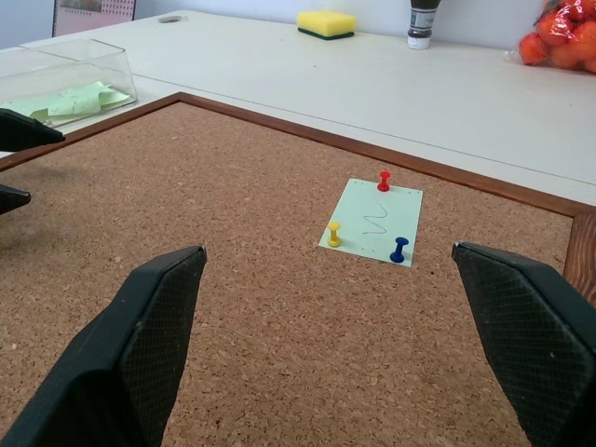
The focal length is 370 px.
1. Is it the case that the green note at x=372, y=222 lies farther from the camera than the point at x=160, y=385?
Yes.
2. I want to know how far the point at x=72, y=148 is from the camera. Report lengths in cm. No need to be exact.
Roughly 30 centimetres from the viewpoint.
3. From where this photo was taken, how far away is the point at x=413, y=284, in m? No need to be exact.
0.18 metres, roughly.
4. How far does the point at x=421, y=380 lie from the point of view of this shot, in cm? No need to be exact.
14 centimetres, roughly.
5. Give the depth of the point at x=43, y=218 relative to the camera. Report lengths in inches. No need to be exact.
Depth: 9 inches.
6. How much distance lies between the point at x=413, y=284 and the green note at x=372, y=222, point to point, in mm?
Roughly 51 millimetres in a straight line.
